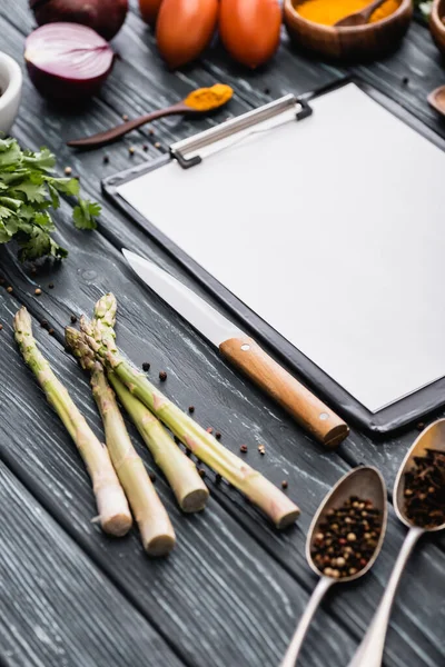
[request] closer to camera: the kitchen knife @ (243, 352) or the clipboard metal clip @ (237, 128)?
[reply] That would be the kitchen knife.
[request] How long would the spoon with yellow spice @ (180, 108) be if I held it up to a ruler? (in mm)
[reply] around 132mm
[request] How wide must the gripper open to fit around the spoon with peppercorn @ (343, 539)? (in mm)
[reply] Best guess: 41mm.
[request] How wide does the red onion @ (68, 61) measure? (in mm)
[reply] My estimate is 67mm.
[request] What is the longest measurement of the clipboard metal clip @ (237, 128)? (in mm)
[reply] I'd guess 110mm.
